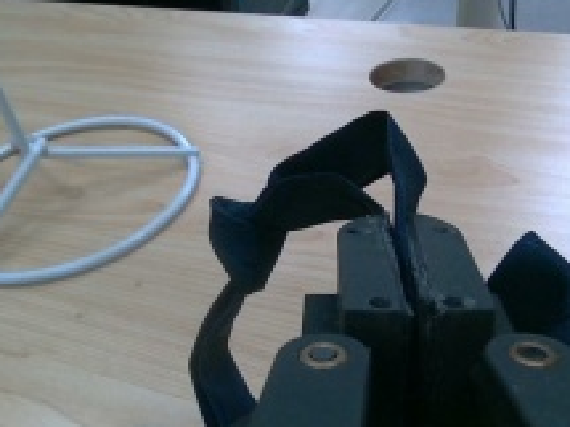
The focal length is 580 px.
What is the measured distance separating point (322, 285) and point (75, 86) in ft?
0.86

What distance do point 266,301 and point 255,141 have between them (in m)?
0.12

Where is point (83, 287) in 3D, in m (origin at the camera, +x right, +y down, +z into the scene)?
(-0.085, 0.032, 0.254)

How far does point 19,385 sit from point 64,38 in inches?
13.52

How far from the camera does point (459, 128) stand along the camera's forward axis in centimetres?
30.9

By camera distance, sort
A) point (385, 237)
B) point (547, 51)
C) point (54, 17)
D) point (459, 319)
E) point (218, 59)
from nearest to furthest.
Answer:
point (459, 319), point (385, 237), point (547, 51), point (218, 59), point (54, 17)

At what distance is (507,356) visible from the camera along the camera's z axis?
0.226 ft

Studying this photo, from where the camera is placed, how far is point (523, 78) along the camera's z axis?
34.2 cm

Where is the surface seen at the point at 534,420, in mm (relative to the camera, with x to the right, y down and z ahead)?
(26, 22, 58)

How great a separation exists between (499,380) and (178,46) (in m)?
0.42

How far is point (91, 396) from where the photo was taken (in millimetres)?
210

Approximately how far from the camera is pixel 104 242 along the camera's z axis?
276 mm

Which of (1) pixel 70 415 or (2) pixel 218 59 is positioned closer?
(1) pixel 70 415

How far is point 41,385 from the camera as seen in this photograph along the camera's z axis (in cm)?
21.8

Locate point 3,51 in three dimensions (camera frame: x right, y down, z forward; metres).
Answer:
(-0.218, -0.126, 0.481)

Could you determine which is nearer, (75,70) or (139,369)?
(139,369)

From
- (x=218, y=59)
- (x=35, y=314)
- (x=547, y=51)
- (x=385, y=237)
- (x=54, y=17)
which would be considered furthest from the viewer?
(x=54, y=17)

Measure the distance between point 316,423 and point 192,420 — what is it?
0.487ft

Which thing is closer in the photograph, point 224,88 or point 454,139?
point 454,139

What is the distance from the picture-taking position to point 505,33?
0.39 metres

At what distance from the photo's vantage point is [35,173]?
331mm

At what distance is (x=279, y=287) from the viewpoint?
0.24 m

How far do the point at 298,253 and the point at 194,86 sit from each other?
0.18 meters
